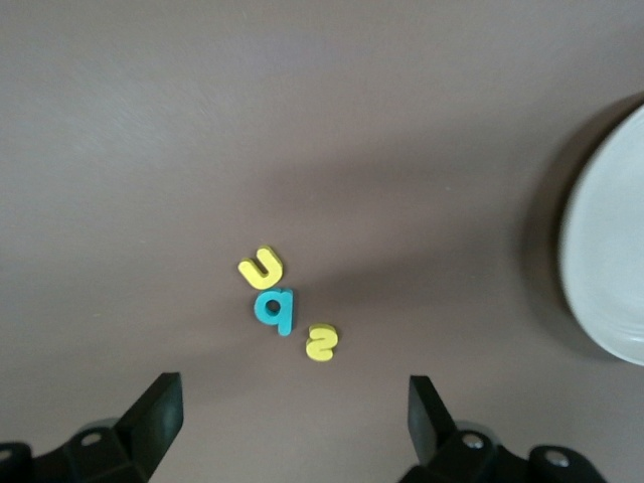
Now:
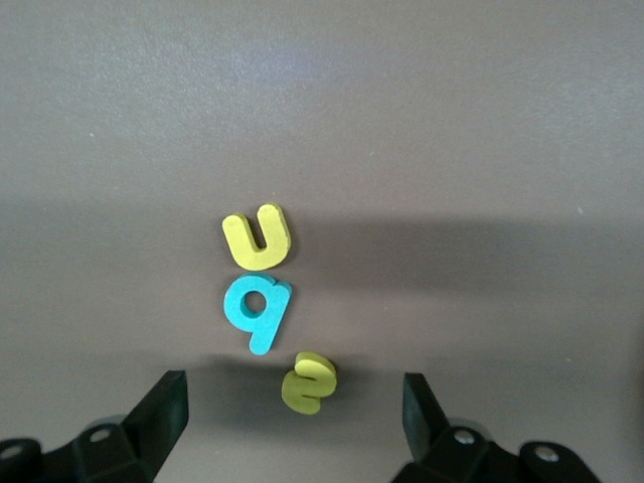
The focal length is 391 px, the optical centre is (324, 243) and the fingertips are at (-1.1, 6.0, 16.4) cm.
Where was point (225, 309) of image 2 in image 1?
[257, 316]
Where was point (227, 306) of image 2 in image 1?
[258, 314]
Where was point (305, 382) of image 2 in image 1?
[319, 342]
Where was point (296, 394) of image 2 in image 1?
[315, 350]
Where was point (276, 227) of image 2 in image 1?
[270, 259]
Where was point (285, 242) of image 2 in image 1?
[279, 266]
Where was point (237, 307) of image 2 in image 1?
[264, 312]
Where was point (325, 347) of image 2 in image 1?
[325, 318]
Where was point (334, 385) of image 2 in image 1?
[337, 338]
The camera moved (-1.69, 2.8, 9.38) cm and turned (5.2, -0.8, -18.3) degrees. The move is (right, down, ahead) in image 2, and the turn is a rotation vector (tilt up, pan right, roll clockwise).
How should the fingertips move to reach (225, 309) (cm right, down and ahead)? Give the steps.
Match in image 1: (257, 316)
Lens distortion: small
Without the rotation = (257, 316) rotated by (-5.2, 0.8, 18.3) degrees = (236, 328)
Disparity in y = 328 − 309 = 19 px
Pixels from centre = 328 − 243 = 85 px
Depth = (focal length × move down − pixels from centre × move ahead) ÷ disparity = (391 × 2.8 − 85 × 9.38) ÷ 19 = (1094.8 − 797.3) ÷ 19 = 297.5 ÷ 19 = 15.7 cm
Right of the camera = (x − centre x) × depth ÷ focal length = (225 − 324) × 15.7 ÷ 391 = -4.0 cm
Down from the camera = (y − centre y) × depth ÷ focal length = (309 − 243) × 15.7 ÷ 391 = 2.7 cm
Offset = (right, down, depth) − fingertips = (-4.0, 2.7, 15.7) − (-1.1, 6.0, 16.4) = (-2.9, -3.3, -0.7) cm
Would closing now pinch that exact spot? no
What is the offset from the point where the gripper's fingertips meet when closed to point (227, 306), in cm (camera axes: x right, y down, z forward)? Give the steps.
Match in image 1: (258, 314)
Lens distortion: small
Without the rotation = (258, 314) rotated by (-5.2, 0.8, 18.3) degrees = (237, 326)
Disparity in y = 326 − 306 = 20 px
Pixels from centre = 326 − 243 = 83 px
Depth = (focal length × move down − pixels from centre × move ahead) ÷ disparity = (391 × 2.8 − 83 × 9.38) ÷ 20 = (1094.8 − 778.54) ÷ 20 = 316.26 ÷ 20 = 15.8 cm
Right of the camera = (x − centre x) × depth ÷ focal length = (227 − 324) × 15.8 ÷ 391 = -3.9 cm
Down from the camera = (y − centre y) × depth ÷ focal length = (306 − 243) × 15.8 ÷ 391 = 2.5 cm
Offset = (right, down, depth) − fingertips = (-3.9, 2.5, 15.8) − (-1.1, 6.0, 16.4) = (-2.8, -3.5, -0.6) cm
Would closing now pinch that exact spot? no
